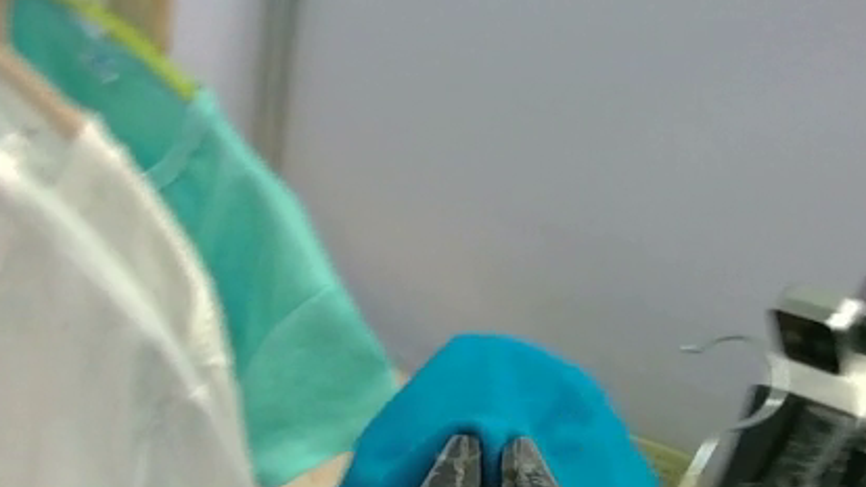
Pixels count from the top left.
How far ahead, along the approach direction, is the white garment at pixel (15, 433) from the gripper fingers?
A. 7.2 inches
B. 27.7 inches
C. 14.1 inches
A. 7.2 inches
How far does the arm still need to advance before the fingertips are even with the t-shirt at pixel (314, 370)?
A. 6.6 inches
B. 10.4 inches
B. 10.4 inches
